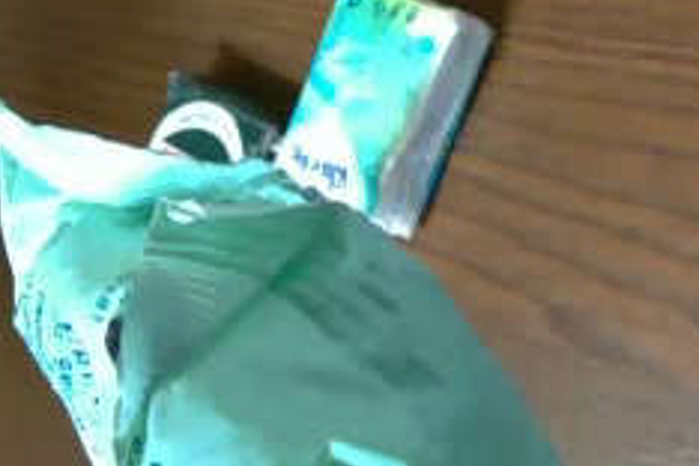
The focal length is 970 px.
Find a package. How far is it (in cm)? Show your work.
Pixel: (401, 52)
Edge pixels: (309, 76), (454, 132)
Apparent size = √((454 - 309)² + (132 - 76)²) = 155 px
Physical size ≈ 5.1 cm
Depth = focal length · physical size / apparent size = 970 · 5.1 / 155 = 31.9 cm
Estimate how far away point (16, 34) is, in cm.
48.8
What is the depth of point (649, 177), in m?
0.282
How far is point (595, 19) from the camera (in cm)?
29.3
